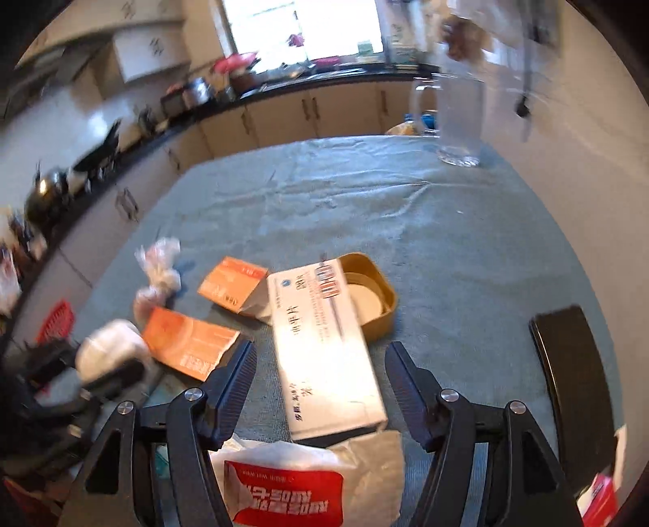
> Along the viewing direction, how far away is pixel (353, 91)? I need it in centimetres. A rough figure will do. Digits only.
101
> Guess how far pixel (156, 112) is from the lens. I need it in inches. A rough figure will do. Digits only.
50
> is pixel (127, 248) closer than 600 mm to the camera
yes
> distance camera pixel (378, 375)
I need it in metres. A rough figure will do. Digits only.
0.16
